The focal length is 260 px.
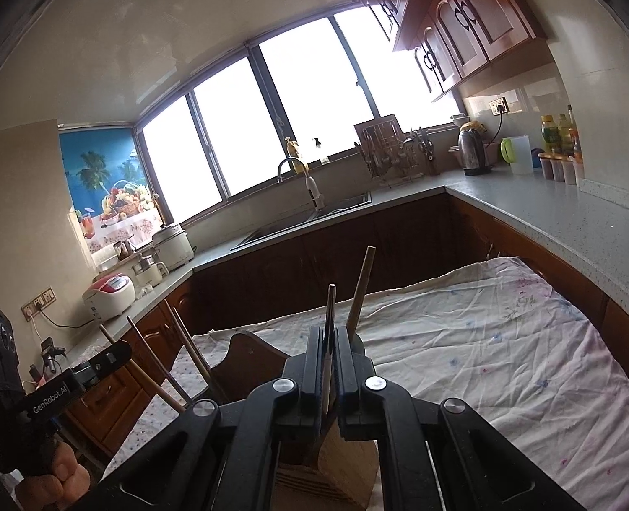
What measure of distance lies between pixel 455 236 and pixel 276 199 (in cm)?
120.9

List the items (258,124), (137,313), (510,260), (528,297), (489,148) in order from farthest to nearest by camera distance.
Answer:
(258,124) > (489,148) > (137,313) > (510,260) > (528,297)

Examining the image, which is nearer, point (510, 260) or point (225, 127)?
point (510, 260)

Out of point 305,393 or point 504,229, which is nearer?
point 305,393

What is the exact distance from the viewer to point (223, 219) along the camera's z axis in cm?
194.0

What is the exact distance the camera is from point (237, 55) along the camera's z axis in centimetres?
154.8

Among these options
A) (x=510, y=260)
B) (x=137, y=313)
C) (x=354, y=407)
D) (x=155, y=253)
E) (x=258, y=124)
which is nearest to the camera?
(x=354, y=407)

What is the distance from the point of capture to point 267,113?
1740mm

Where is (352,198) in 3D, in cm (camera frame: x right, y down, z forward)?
(22.1, -33.8, 150.5)

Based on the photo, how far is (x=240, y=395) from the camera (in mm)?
205

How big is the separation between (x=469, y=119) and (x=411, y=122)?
1.448 feet

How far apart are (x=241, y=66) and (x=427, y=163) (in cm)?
161.6

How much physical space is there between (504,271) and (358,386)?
44.5cm

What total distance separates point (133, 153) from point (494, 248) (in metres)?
2.712

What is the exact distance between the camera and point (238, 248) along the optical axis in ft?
4.540

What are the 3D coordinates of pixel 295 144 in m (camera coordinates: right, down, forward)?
(-0.130, -0.747, 1.630)

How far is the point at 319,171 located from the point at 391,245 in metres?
0.781

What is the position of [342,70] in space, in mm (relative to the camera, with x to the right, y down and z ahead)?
(186, -1354, 1527)

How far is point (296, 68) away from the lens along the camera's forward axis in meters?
1.576

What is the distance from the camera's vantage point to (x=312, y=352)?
0.311 ft

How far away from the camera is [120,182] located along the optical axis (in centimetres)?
166.2

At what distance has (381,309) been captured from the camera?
44.4cm

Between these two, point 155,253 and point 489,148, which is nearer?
point 489,148
